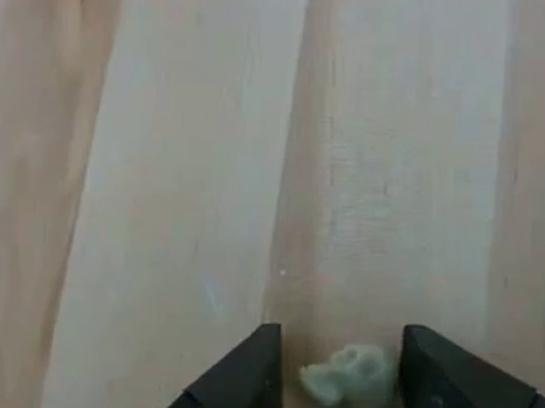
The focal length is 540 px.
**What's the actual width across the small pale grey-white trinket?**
1.1 cm.

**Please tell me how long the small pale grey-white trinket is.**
1.9 cm.

